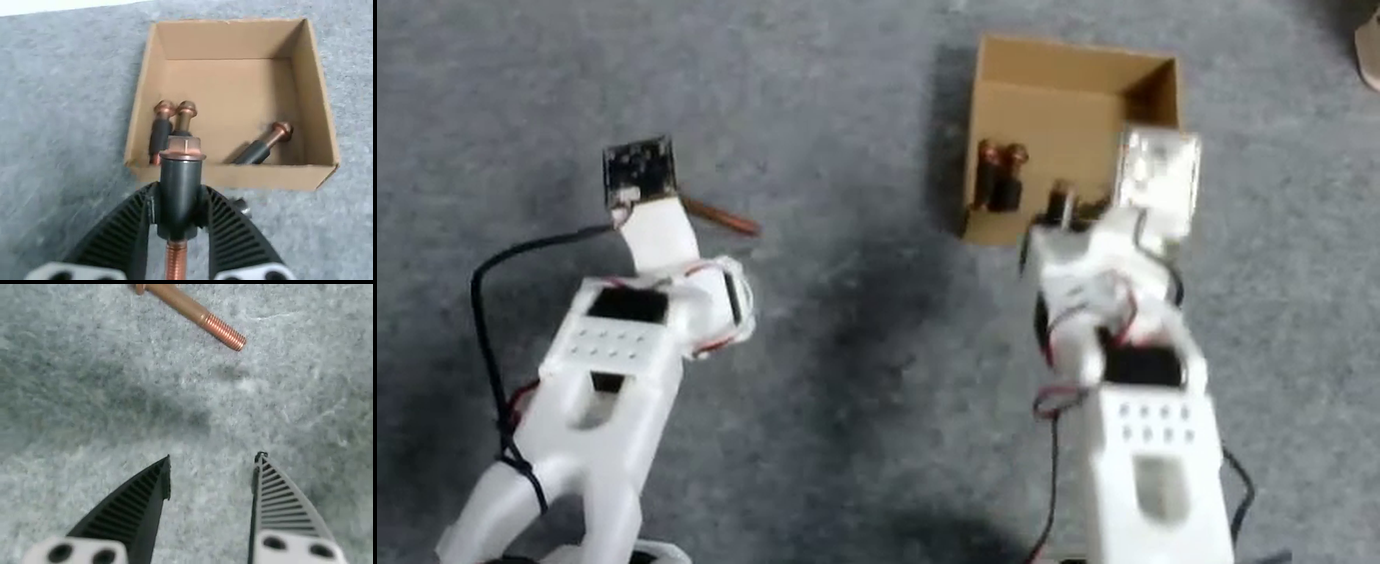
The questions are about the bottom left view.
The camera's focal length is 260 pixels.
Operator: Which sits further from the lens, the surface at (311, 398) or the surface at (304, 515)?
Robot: The surface at (311, 398) is further away.
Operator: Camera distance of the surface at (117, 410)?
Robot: The camera is 152 mm from the surface at (117, 410).
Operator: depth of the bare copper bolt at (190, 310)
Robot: Estimated at 150 mm.
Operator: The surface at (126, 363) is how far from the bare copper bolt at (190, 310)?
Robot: About 47 mm.
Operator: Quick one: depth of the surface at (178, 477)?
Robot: The surface at (178, 477) sits about 156 mm away.
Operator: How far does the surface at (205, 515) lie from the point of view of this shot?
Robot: Maybe 158 mm.
